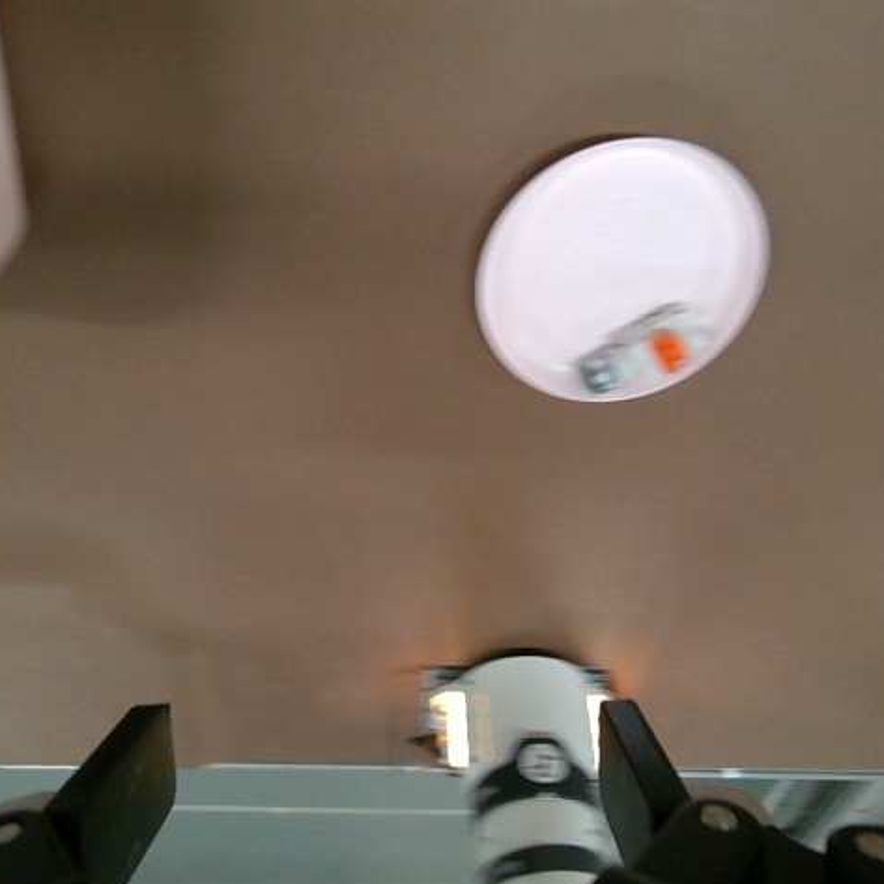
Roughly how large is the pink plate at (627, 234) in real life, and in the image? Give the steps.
Actual size ~ 19.6 cm
Edge pixels: (477, 269), (767, 269)
Apparent size = 767 - 477 = 290 px
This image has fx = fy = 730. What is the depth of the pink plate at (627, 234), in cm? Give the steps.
Depth = focal length * actual size / apparent size = 730 * 19.6 / 290 = 49.3 cm
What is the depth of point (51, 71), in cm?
40.7
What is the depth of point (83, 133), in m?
0.43
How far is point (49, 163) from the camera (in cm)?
43.7
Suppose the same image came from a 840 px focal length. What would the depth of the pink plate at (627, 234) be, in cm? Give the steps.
Depth = focal length * actual size / apparent size = 840 * 19.6 / 290 = 56.8 cm
